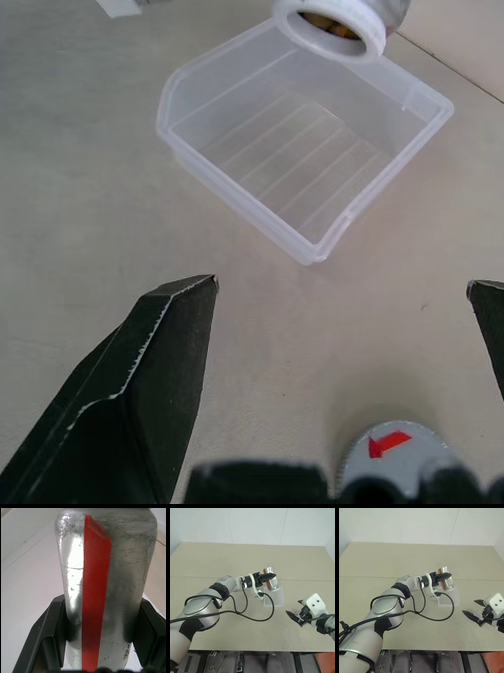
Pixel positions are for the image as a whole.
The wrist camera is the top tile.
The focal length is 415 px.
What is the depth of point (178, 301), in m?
0.079
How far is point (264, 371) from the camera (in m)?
0.188
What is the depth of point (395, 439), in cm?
17.3
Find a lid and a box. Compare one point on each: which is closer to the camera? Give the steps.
Lid: at (390, 454), depth ≈ 16.9 cm
Box: at (306, 157), depth ≈ 25.2 cm
Depths: 16.9 < 25.2
Closer: lid
